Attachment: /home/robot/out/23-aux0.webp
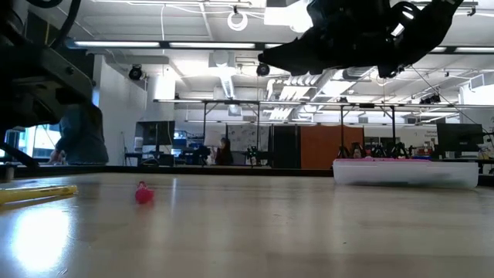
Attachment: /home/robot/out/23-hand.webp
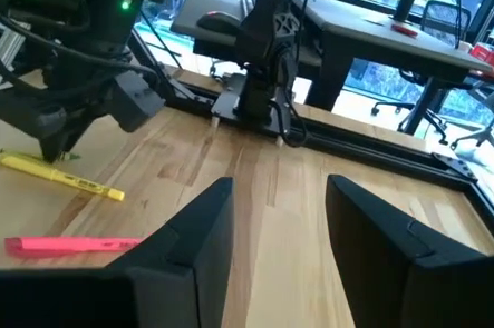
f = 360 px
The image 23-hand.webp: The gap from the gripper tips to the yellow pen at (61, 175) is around 33.7 cm.
